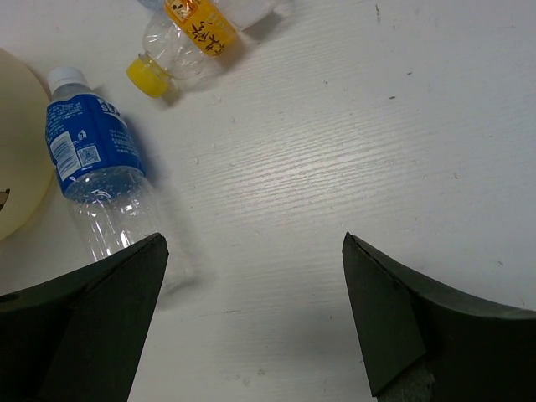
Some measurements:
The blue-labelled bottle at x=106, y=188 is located 16 centimeters from the end effector's fingertips.
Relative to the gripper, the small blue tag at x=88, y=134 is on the left.
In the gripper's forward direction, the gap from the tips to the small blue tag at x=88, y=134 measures 12 centimeters.
